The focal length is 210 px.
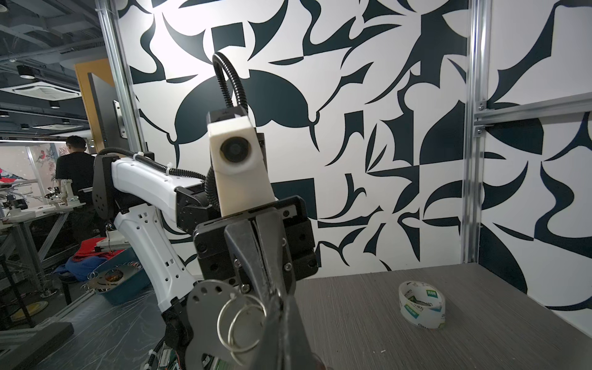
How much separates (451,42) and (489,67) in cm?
11.6

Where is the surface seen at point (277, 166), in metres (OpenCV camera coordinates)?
(-0.018, -0.063, 0.676)

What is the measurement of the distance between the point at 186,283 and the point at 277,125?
1.525 ft

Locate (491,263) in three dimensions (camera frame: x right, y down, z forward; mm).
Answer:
(613, 207, 606)

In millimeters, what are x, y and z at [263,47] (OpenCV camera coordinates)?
(-56, -386, 610)

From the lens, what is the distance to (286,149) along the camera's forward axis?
26.12 inches

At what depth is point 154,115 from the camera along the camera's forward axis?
2.205 ft

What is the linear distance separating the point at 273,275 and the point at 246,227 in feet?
0.150

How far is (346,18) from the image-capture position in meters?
0.581

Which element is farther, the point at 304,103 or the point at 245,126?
the point at 304,103

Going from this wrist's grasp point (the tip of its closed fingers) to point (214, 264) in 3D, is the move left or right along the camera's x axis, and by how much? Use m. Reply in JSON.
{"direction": "left", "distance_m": 0.056}

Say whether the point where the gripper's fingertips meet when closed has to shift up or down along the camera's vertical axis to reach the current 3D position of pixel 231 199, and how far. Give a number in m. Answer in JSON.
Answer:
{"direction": "up", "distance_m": 0.041}

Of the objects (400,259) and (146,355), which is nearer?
(146,355)

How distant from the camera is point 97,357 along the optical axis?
47.7 centimetres

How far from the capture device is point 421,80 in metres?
0.601

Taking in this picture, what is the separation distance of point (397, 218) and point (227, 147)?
0.691 metres

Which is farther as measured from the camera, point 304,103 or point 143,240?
point 304,103

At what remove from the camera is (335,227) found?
70.2 centimetres

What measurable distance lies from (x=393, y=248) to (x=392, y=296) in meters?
0.202

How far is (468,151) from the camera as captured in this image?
61.6 cm

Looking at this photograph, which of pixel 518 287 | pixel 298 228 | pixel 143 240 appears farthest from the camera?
pixel 518 287

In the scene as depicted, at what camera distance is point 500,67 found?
0.525 m

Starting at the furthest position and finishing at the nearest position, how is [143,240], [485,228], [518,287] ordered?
[485,228] > [518,287] > [143,240]

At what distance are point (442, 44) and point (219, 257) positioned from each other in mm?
775

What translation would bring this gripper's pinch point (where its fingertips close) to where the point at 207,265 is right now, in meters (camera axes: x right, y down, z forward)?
(-0.061, 0.010, 0.079)

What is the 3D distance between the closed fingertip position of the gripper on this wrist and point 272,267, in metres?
0.035

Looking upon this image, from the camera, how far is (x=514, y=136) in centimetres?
51.2
